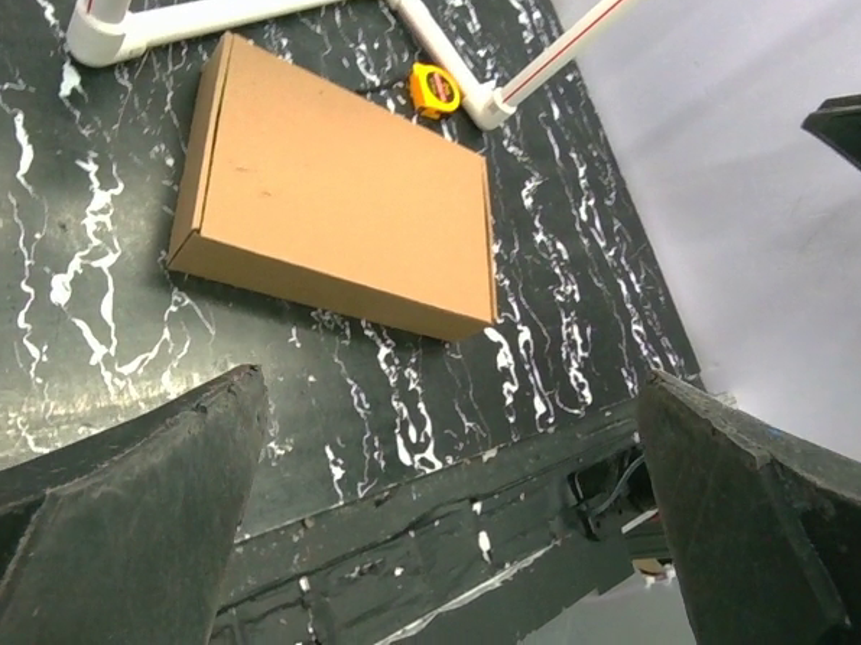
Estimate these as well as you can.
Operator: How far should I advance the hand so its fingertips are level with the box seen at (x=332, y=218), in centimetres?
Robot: 27.2 centimetres more.
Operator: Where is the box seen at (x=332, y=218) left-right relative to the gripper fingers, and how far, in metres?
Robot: Close to 0.094 metres to the left.
